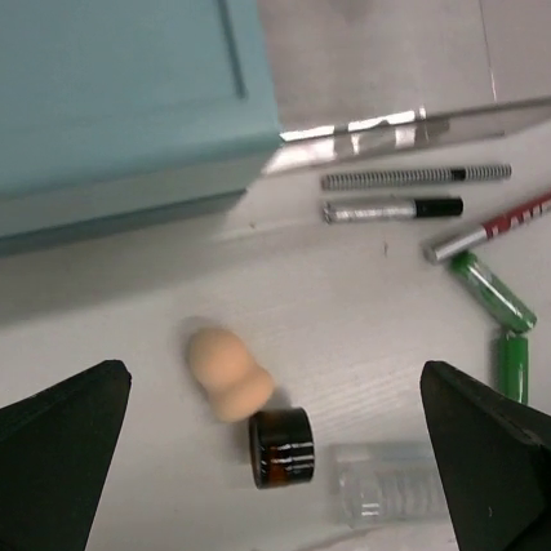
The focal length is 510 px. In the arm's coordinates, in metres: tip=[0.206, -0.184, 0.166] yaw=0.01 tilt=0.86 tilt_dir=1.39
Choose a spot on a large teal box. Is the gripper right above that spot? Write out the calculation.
Large teal box: pixel (66, 103)
Where the gripper would land: (236, 331)
Error right in the picture ≈ -0.058 m
Error up in the picture ≈ 0.076 m
Picture right, in the arm's axes = (cos(yaw), sin(yaw)) = (cos(0.01), sin(0.01)) = (1.000, 0.010)
Picture up, in the arm's axes = (-sin(yaw), cos(yaw)) = (-0.010, 1.000)
Move = error right × picture right + error up × picture up = -0.058 × (1.000, 0.010) + 0.076 × (-0.010, 1.000) = (-0.059, 0.075) m
New position = tip + move = (0.206, -0.184) + (-0.059, 0.075) = (0.147, -0.109) m
Length of the move = √((-0.059)² + 0.075²) = 0.095 m
Lined up (within 0.02 m)? 0.095 ≥ 0.02, so no
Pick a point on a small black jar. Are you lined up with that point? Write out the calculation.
Small black jar: pixel (281, 447)
Where the gripper would land: (236, 331)
Error right in the picture ≈ 0.021 m
Error up in the picture ≈ -0.063 m
Picture right, in the arm's axes = (cos(yaw), sin(yaw)) = (cos(0.01), sin(0.01)) = (1.000, 0.010)
Picture up, in the arm's axes = (-sin(yaw), cos(yaw)) = (-0.010, 1.000)
Move = error right × picture right + error up × picture up = 0.021 × (1.000, 0.010) + (-0.063) × (-0.010, 1.000) = (0.022, -0.063) m
New position = tip + move = (0.206, -0.184) + (0.022, -0.063) = (0.228, -0.247) m
Length of the move = √(0.022² + (-0.063)²) = 0.067 m
Lined up (within 0.02 m)? 0.067 ≥ 0.02, so no
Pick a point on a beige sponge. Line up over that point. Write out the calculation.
Beige sponge: pixel (225, 376)
Where the gripper would land: (236, 331)
Error right in the picture ≈ -0.008 m
Error up in the picture ≈ -0.024 m
Picture right, in the arm's axes = (cos(yaw), sin(yaw)) = (cos(0.01), sin(0.01)) = (1.000, 0.010)
Picture up, in the arm's axes = (-sin(yaw), cos(yaw)) = (-0.010, 1.000)
Move = error right × picture right + error up × picture up = -0.008 × (1.000, 0.010) + (-0.024) × (-0.010, 1.000) = (-0.008, -0.024) m
New position = tip + move = (0.206, -0.184) + (-0.008, -0.024) = (0.198, -0.208) m
Length of the move = √((-0.008)² + (-0.024)²) = 0.025 m
Lined up before the move (within 0.02 m)? 0.025 ≥ 0.02, so no
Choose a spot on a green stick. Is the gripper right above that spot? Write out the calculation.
Green stick: pixel (490, 292)
Where the gripper would land: (236, 331)
Error right in the picture ≈ 0.168 m
Error up in the picture ≈ 0.022 m
Picture right, in the arm's axes = (cos(yaw), sin(yaw)) = (cos(0.01), sin(0.01)) = (1.000, 0.010)
Picture up, in the arm's axes = (-sin(yaw), cos(yaw)) = (-0.010, 1.000)
Move = error right × picture right + error up × picture up = 0.168 × (1.000, 0.010) + 0.022 × (-0.010, 1.000) = (0.168, 0.024) m
New position = tip + move = (0.206, -0.184) + (0.168, 0.024) = (0.374, -0.160) m
Length of the move = √(0.168² + 0.024²) = 0.170 m
Lined up (within 0.02 m)? 0.170 ≥ 0.02, so no
